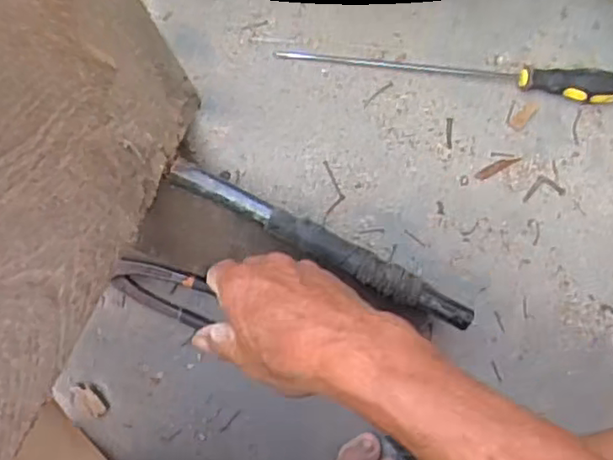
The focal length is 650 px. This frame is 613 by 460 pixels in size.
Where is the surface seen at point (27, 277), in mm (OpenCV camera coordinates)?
(-109, 19, 261)

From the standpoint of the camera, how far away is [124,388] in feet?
2.05

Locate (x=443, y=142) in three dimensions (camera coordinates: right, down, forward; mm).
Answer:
(139, -88, 654)

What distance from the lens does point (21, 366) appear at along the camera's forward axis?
0.23 metres

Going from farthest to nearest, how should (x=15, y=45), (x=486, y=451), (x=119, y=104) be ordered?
1. (x=119, y=104)
2. (x=15, y=45)
3. (x=486, y=451)

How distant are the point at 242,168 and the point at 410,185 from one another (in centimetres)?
16.7

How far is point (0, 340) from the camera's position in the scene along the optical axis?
9.10 inches

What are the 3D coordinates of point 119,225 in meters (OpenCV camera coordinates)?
(-0.099, -0.002, 0.353)

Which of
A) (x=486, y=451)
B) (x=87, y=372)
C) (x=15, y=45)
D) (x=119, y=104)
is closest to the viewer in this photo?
(x=486, y=451)

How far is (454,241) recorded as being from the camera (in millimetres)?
657

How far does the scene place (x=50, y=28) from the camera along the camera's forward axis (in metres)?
0.39

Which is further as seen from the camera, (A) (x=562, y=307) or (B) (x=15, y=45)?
(A) (x=562, y=307)

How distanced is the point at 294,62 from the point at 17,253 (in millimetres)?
420

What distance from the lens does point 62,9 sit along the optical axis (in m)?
0.42

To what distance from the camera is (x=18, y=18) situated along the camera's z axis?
35.8cm

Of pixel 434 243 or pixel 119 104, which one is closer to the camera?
pixel 119 104

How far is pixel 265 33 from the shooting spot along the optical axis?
63.1cm

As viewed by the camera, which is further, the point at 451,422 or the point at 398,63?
the point at 398,63

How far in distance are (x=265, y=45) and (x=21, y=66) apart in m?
0.32

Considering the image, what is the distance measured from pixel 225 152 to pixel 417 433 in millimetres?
378

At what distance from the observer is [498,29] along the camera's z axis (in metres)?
0.66

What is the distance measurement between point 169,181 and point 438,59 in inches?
11.53

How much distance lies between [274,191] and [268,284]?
256 mm
